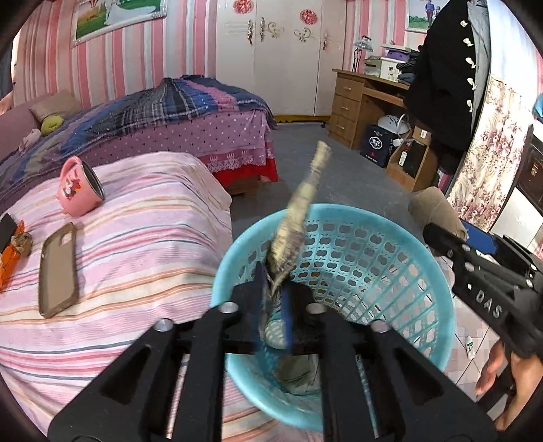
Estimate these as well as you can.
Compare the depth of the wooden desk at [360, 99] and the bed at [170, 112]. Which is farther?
the wooden desk
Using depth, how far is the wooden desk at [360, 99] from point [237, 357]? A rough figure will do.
~191 cm
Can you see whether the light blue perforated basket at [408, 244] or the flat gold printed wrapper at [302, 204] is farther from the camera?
the light blue perforated basket
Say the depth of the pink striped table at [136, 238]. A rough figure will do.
~20 cm
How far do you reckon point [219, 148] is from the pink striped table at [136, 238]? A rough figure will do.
~70 cm
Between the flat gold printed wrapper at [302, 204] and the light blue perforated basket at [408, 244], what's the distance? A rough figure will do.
~20 cm
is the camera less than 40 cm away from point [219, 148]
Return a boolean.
false
